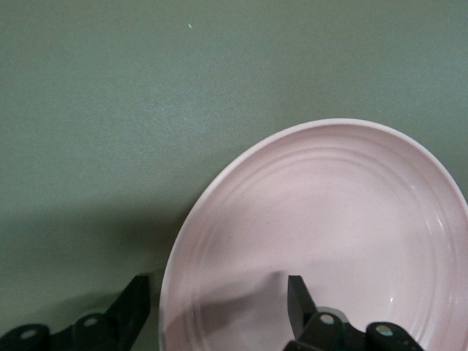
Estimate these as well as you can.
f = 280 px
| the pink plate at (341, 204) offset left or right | Right 76 millimetres |
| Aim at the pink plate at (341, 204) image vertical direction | Up |
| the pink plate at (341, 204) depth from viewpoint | 176 millimetres |
